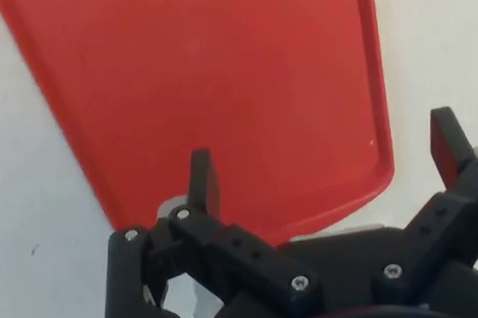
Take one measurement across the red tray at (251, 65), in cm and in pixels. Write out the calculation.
Real span ≈ 26.7 cm
Edge pixels: (51, 106), (385, 106)
Span in pixels = 385 - 51 = 334 px
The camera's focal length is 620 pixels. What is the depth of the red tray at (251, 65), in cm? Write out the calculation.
Depth = focal length * real span / span in pixels = 620 * 26.7 / 334 = 49.6 cm
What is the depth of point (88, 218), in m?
0.57
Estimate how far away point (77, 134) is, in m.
0.51
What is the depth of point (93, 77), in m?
0.48
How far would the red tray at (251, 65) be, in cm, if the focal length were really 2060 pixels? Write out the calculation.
Depth = focal length * real span / span in pixels = 2060 * 26.7 / 334 = 164.7 cm
